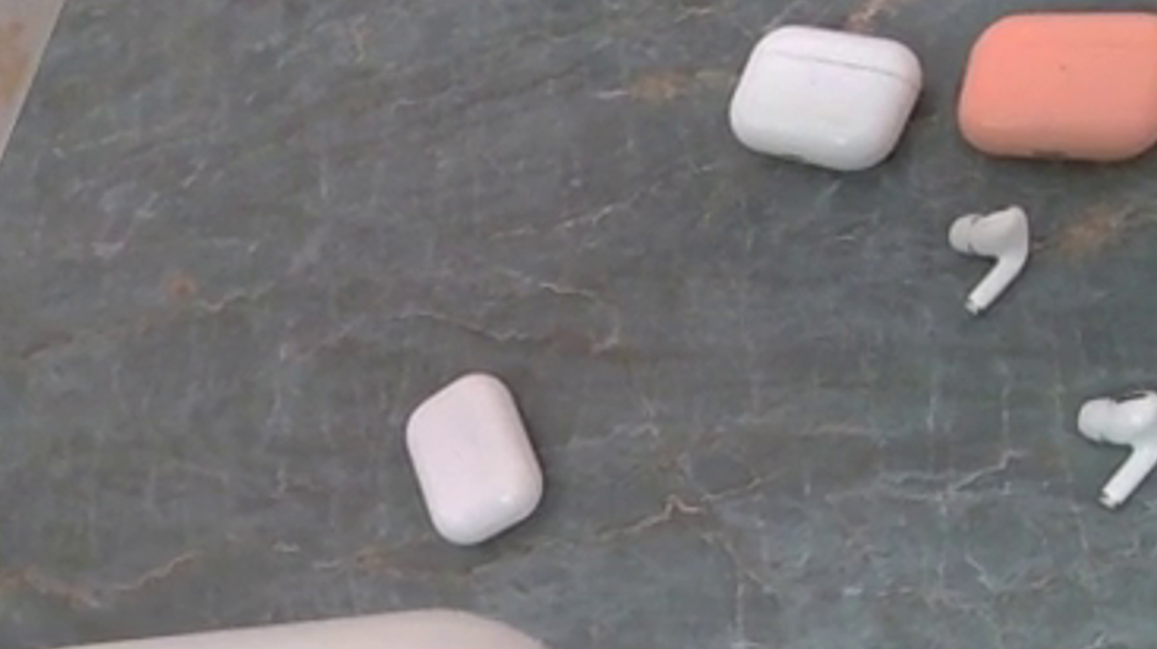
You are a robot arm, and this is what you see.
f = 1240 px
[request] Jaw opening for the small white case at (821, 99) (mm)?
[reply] The physical width of the small white case at (821, 99) comes out to 57 millimeters.
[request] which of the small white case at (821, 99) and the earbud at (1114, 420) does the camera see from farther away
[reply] When the small white case at (821, 99) and the earbud at (1114, 420) are compared by camera distance, the farther is the small white case.
